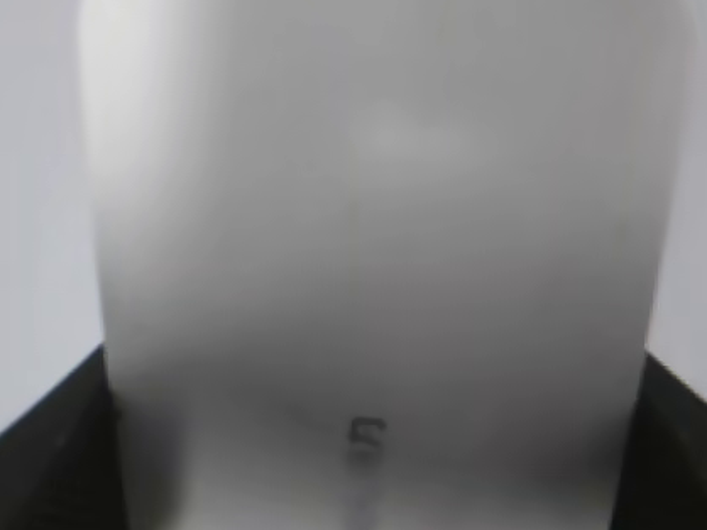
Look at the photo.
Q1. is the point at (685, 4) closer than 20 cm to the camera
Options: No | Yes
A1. No

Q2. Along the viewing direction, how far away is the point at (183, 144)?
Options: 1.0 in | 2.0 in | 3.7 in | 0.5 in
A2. 3.7 in

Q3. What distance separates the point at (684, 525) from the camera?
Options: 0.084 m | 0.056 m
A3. 0.084 m

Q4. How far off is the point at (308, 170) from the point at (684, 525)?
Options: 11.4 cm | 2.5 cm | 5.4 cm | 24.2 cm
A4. 5.4 cm

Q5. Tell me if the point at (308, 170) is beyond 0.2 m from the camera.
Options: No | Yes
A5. No

